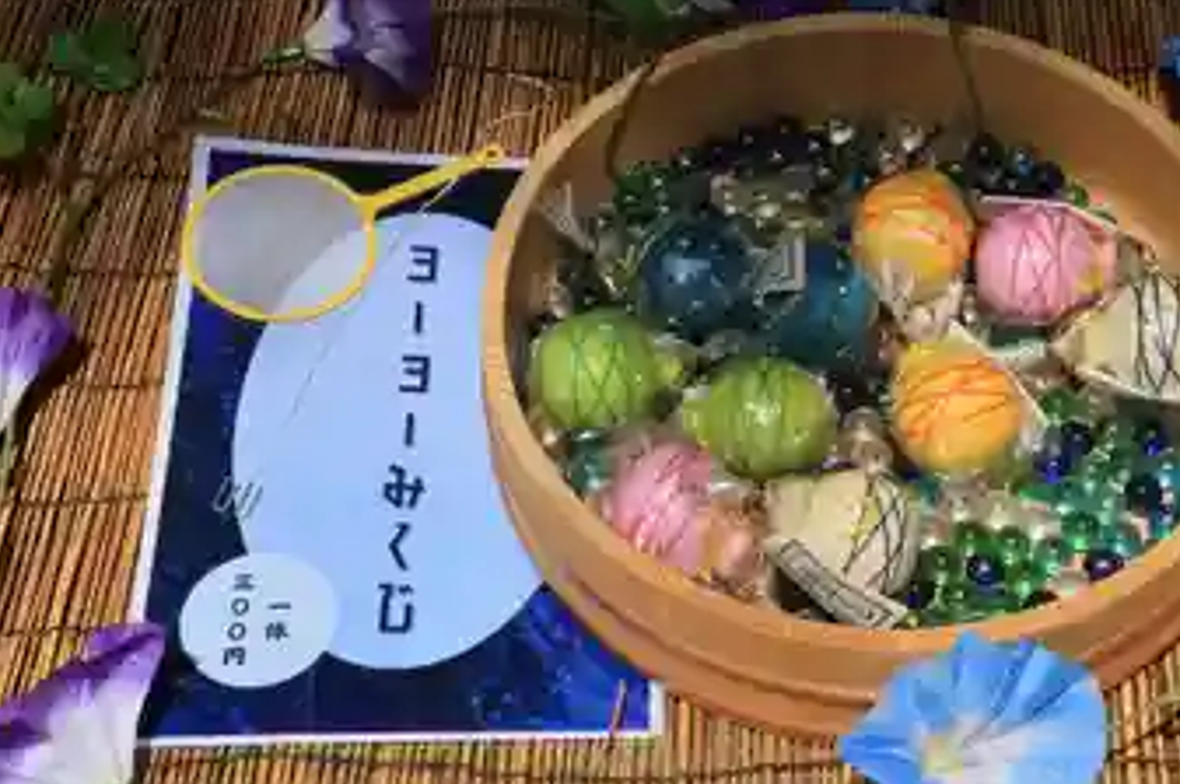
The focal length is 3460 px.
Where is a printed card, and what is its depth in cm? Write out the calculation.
Pixel: (358, 505)
Endpoints: (295, 148), (393, 736)
Size in the image = sqrt((393 - 295)^2 + (736 - 148)^2) = 596 px
Actual size ≈ 24.6 cm
Depth = focal length * actual size / size in the image = 3460 * 24.6 / 596 = 142.8 cm
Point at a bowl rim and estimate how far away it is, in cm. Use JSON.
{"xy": [849, 635], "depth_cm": 131.7}
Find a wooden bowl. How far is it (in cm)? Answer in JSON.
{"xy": [884, 85], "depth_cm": 153.8}
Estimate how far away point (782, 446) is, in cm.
140.5
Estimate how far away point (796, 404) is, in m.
1.41
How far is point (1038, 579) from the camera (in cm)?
140.3
